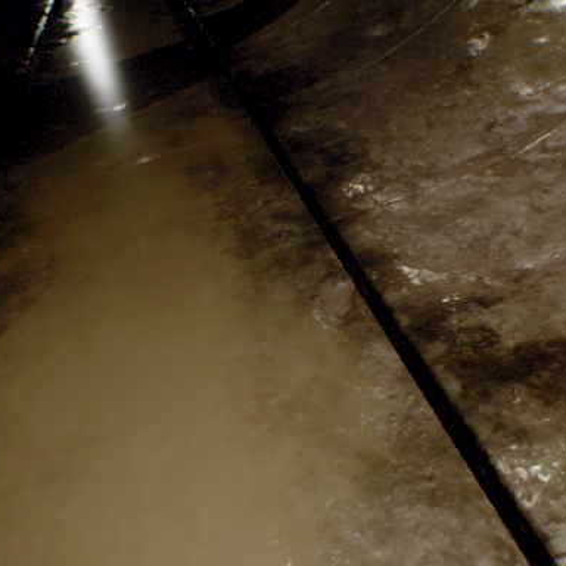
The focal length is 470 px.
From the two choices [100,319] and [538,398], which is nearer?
[538,398]

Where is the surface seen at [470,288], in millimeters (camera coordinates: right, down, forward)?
(541, 22, 1488)

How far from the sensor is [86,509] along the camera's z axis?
3.83 feet

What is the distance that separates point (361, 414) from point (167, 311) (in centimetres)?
81

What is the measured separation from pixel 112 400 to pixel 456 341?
40.9 inches

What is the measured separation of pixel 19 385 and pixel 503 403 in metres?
1.47

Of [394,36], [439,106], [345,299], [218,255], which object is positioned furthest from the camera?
[394,36]

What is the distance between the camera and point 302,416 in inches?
53.0

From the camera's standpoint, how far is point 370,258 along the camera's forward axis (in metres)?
1.66

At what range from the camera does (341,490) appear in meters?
1.18

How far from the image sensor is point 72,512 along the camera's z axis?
1162 millimetres

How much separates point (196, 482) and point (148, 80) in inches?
140

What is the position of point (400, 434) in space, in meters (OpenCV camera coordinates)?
(0.30, 0.41, 1.29)

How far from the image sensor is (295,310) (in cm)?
168

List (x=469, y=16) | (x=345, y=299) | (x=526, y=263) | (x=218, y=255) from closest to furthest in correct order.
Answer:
(x=526, y=263) < (x=345, y=299) < (x=218, y=255) < (x=469, y=16)

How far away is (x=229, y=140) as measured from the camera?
9.21 feet

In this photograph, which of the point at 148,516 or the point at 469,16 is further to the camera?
the point at 469,16

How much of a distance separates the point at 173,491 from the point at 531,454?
854 millimetres

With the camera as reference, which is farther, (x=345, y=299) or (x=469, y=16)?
(x=469, y=16)

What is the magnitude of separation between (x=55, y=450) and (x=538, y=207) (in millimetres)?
1715

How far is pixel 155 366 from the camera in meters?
1.53

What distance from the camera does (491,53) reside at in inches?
93.5

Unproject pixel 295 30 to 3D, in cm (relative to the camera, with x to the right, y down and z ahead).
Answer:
(6, -184, 366)
